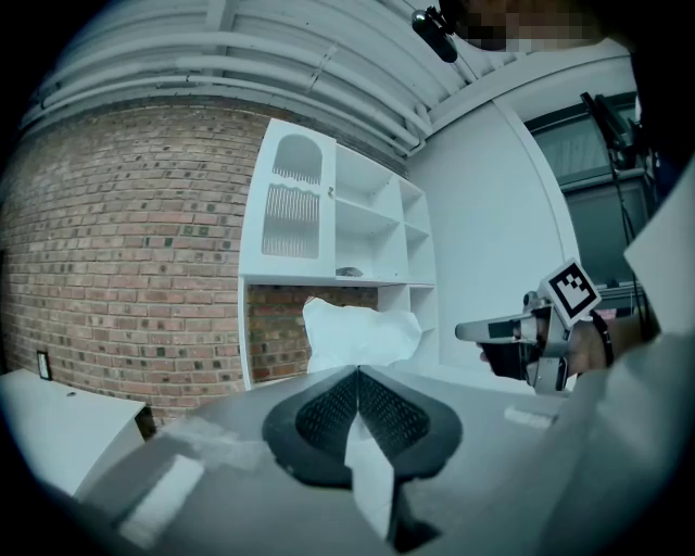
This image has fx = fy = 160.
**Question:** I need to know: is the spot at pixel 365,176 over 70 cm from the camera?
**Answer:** yes

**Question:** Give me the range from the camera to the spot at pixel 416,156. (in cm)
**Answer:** roughly 136 cm

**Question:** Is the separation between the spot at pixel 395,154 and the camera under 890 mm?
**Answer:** no

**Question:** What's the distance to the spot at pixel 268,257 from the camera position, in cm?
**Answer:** roughly 44 cm

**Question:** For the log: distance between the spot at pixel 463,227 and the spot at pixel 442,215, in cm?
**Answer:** roughly 21 cm

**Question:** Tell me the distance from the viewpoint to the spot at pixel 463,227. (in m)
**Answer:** roughly 1.02 m

